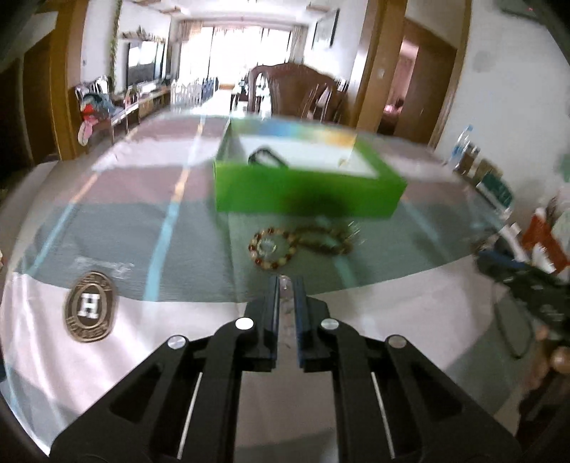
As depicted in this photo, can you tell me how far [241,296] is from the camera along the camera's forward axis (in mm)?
198

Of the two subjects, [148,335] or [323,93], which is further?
[323,93]

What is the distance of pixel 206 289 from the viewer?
0.641 ft

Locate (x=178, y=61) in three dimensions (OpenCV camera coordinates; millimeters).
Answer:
(-2715, -4175, 3864)

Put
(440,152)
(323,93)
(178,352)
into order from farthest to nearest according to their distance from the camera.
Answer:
1. (440,152)
2. (323,93)
3. (178,352)

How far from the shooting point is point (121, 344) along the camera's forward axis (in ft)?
0.424

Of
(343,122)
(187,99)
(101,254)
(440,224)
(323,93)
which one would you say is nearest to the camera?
(101,254)

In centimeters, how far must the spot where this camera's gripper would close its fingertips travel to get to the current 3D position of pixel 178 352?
8.3

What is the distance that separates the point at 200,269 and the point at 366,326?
178 mm

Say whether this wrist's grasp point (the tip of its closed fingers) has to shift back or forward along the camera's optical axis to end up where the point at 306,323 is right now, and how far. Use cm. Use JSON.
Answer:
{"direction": "back", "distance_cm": 5.2}

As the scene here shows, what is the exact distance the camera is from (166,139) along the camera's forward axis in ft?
1.466

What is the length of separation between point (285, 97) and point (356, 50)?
2153mm

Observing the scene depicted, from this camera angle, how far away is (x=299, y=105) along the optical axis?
964 mm

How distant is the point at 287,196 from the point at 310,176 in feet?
0.129

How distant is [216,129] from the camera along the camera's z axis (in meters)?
0.528

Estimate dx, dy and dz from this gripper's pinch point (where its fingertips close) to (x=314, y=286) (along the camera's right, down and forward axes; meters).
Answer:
(0.030, 0.028, 0.091)

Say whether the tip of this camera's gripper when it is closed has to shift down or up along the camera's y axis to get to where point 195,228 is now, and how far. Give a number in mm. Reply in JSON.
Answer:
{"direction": "up", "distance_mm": 31}

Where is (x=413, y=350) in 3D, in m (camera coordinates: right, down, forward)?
(0.042, 0.041, 0.054)

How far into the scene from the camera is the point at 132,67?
2.472 m

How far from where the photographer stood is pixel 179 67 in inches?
157.13

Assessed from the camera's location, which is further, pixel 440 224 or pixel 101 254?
pixel 440 224

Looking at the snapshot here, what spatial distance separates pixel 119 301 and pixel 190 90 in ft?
16.261

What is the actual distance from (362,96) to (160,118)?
209.3 cm

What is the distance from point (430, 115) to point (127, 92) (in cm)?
452.0

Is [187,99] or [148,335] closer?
[148,335]

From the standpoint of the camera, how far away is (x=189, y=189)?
1.017ft

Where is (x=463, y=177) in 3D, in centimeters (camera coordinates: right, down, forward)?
(68.7, -18.7, 62.2)
